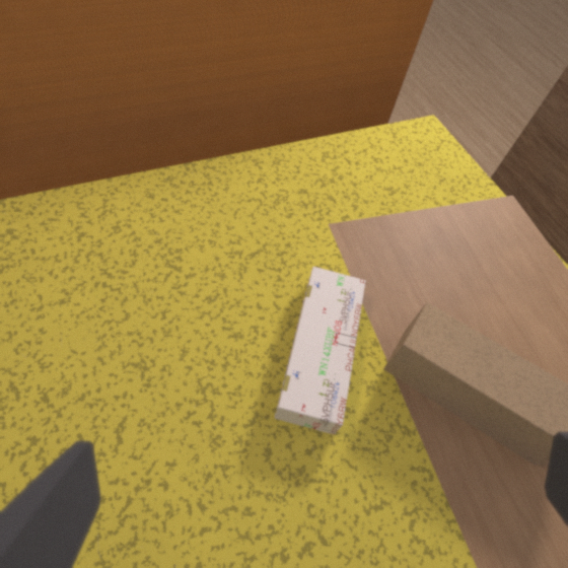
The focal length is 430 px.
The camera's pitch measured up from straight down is 33°.
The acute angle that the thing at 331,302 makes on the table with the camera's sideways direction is 77°.
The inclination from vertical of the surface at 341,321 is 90°.
